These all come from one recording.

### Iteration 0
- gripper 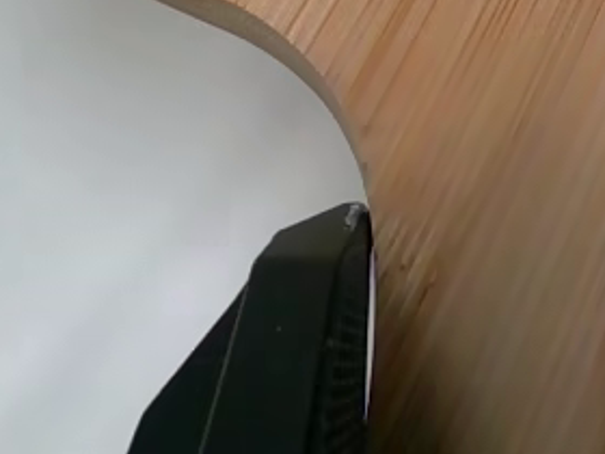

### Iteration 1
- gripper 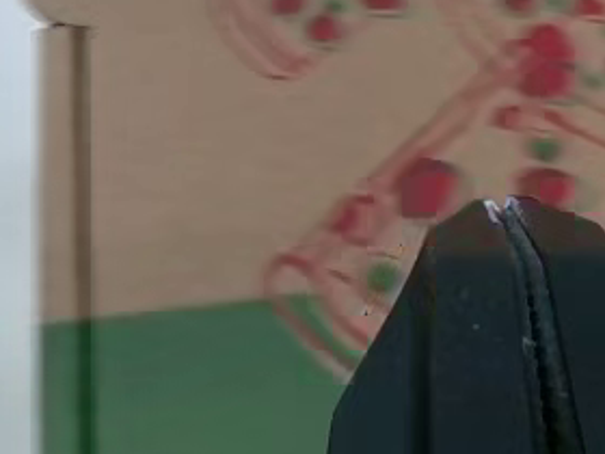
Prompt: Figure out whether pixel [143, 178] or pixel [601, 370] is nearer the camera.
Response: Pixel [601, 370].

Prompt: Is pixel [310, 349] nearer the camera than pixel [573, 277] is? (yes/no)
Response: No.

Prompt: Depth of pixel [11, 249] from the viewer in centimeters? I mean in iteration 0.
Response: 22 cm.

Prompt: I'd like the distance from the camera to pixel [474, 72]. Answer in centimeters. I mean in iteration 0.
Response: 10 cm.

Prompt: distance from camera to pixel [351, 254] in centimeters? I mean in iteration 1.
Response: 12 cm.

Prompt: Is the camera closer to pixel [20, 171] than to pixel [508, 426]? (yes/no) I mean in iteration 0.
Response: No.

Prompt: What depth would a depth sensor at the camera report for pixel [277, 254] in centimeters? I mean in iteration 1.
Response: 12 cm.

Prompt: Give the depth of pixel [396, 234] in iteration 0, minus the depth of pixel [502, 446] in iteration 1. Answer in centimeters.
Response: 4 cm.

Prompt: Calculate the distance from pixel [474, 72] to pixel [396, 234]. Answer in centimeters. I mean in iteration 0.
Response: 2 cm.

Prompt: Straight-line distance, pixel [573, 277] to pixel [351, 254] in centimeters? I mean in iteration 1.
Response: 5 cm.

